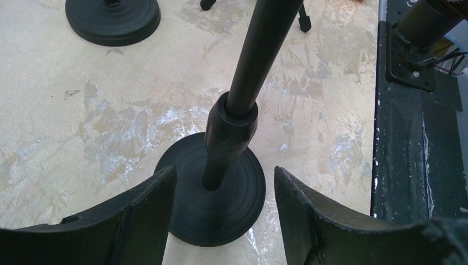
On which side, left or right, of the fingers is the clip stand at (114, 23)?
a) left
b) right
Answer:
a
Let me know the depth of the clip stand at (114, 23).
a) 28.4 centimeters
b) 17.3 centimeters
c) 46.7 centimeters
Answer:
a
